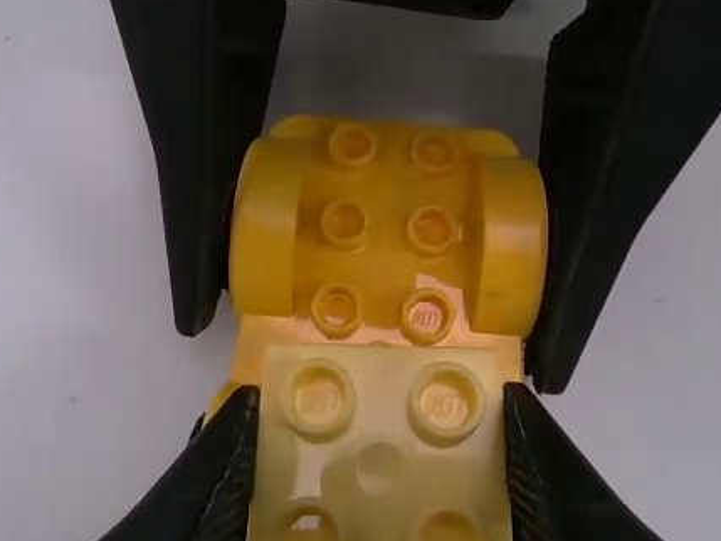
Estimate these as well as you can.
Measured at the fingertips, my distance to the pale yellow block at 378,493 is one centimetre.
